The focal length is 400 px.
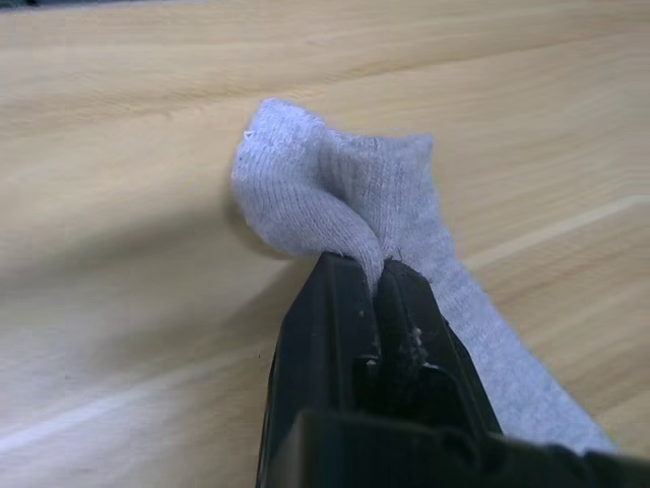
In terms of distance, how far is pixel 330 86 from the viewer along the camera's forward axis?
0.507 ft

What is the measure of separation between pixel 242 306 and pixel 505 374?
2.80 inches

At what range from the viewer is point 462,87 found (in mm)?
167

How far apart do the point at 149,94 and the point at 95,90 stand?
0.016 m

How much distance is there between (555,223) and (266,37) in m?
0.131

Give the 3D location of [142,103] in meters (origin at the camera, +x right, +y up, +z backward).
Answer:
(-0.060, 0.046, -0.133)

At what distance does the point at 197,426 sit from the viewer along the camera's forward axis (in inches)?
4.00

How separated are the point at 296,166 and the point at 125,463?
8.5 cm

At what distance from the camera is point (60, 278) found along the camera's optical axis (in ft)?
0.357

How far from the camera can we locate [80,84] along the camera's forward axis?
0.130 metres

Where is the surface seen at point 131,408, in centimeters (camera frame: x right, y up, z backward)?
(-4.8, -4.1, -10.0)

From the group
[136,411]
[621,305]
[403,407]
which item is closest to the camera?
[403,407]

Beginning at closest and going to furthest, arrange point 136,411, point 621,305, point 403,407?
point 403,407 < point 136,411 < point 621,305

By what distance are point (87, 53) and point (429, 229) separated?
0.419ft

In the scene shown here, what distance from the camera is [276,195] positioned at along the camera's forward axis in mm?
100

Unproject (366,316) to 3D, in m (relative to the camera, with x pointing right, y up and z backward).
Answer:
(0.007, -0.013, -0.069)

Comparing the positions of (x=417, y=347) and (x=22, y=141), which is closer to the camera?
(x=417, y=347)

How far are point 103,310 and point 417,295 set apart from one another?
84mm

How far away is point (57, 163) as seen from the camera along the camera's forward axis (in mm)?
119

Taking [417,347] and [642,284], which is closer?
[417,347]

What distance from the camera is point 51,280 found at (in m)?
0.108

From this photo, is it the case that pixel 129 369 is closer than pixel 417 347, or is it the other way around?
pixel 417 347

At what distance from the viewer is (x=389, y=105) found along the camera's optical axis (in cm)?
15.7
